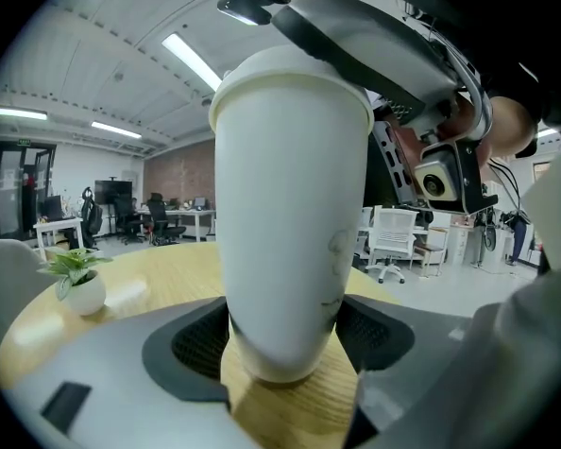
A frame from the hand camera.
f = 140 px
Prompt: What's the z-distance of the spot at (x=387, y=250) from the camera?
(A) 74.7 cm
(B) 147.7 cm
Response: B

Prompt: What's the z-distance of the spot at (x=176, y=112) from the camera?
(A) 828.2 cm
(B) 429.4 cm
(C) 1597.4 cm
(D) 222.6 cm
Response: D

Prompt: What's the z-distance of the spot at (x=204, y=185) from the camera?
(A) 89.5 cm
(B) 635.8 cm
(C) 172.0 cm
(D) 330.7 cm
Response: D

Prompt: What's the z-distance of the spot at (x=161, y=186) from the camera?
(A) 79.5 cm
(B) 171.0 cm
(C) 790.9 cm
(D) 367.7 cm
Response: D

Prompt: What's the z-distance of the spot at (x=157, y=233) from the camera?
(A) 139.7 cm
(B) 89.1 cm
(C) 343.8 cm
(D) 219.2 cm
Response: D

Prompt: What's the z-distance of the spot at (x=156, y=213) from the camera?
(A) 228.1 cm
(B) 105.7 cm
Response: A

